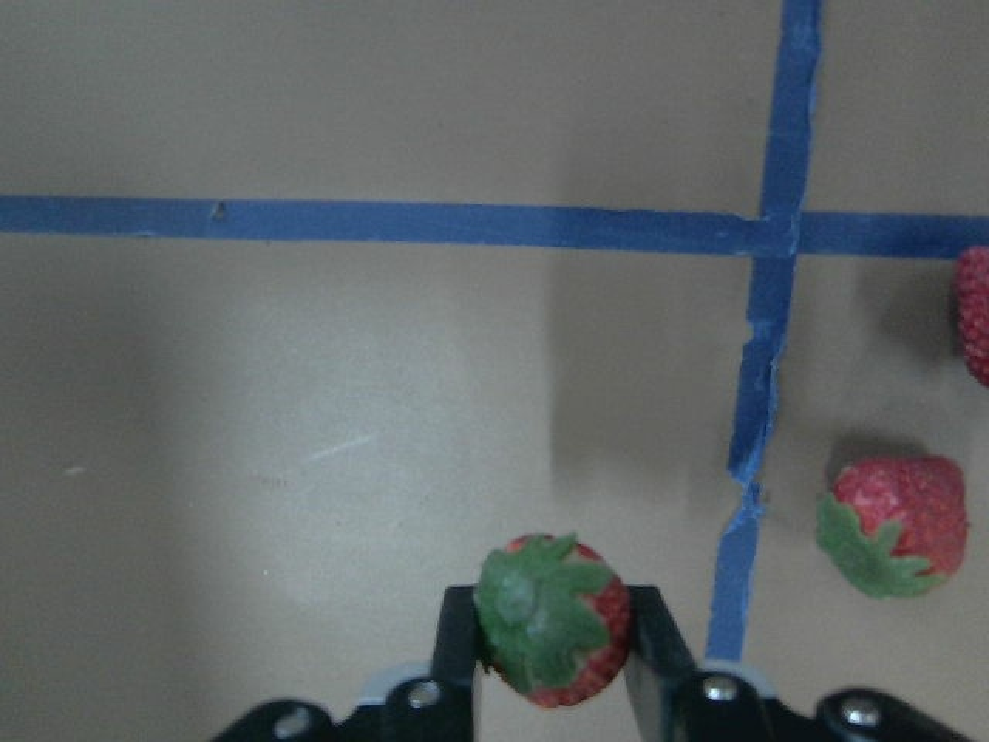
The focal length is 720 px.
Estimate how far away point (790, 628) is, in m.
0.192
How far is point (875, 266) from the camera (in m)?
0.166
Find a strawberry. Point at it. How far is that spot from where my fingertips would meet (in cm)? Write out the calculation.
Where the fingertips would meet: at (551, 632), depth: about 16.0 cm
Strawberry: at (553, 609), depth: about 12.3 cm
Ahead = object depth - fingertip depth = 12.3 - 16.0 = -3.7 cm
Right of the fingertips: about -0.2 cm
Down from the fingertips: about -1.7 cm
Total distance = sqrt(ahead^2 + right^2 + down^2) = sqrt((-3.7)^2 + (-0.2)^2 + (-1.7)^2) = 4.1 cm
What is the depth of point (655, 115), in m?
0.163
